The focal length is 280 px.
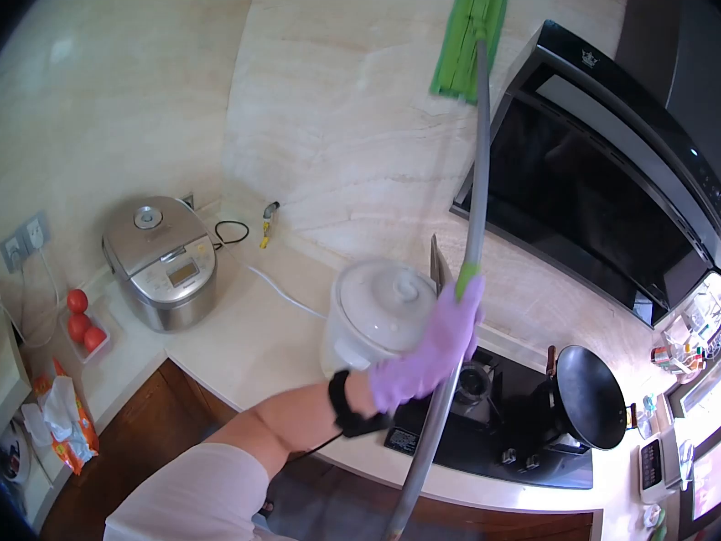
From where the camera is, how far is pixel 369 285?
1.805 feet

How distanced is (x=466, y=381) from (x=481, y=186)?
0.569 meters

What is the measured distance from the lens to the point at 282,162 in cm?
85.8

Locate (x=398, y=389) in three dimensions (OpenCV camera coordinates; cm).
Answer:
(3.8, 12.3, 27.2)

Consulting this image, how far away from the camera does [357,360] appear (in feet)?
1.616

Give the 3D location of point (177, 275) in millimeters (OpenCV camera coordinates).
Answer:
(-405, 12, 527)

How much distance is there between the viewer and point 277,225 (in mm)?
999

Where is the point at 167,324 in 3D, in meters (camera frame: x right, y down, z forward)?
(-0.500, 0.141, 0.592)

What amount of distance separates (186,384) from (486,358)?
99.4 centimetres

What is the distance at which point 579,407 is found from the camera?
630 mm

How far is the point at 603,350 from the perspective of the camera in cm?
74.7

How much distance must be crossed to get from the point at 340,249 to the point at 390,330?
0.524m

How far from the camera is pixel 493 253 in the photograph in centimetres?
76.6

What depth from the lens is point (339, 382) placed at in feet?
0.987

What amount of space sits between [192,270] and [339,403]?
0.472m

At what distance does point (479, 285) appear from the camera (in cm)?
30.0
